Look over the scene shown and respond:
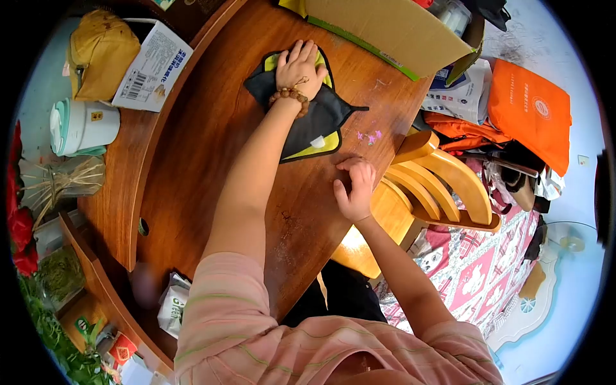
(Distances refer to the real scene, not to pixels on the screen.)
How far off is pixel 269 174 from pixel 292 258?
254 millimetres

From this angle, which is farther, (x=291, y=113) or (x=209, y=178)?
(x=209, y=178)

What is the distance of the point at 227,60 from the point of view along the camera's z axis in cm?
35.9

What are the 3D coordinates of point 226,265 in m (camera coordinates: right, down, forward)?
(-0.096, 0.078, 0.208)

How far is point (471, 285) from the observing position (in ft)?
2.775

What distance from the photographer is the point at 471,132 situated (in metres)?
0.522

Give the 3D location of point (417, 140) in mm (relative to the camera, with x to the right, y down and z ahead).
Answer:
(231, -125, 361)

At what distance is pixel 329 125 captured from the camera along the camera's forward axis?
39.7cm

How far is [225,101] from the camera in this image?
1.273 feet

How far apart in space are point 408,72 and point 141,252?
979mm

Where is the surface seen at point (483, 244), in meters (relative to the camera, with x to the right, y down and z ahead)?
(1.016, 0.265, 0.783)

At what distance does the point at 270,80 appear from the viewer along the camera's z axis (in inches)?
14.31

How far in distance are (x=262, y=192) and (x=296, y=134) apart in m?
0.169

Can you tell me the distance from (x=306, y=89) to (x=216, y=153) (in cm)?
25.2

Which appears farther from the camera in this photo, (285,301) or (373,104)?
(285,301)

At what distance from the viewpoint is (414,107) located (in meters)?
0.397

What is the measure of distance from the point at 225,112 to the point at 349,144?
11.42 inches

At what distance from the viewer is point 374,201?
2.548 feet

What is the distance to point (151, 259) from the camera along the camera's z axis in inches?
19.07

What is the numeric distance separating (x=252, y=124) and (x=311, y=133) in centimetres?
13.2

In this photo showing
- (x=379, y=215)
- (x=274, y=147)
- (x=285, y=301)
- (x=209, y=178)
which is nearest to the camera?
(x=274, y=147)

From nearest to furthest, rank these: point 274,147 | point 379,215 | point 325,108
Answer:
point 274,147 → point 325,108 → point 379,215
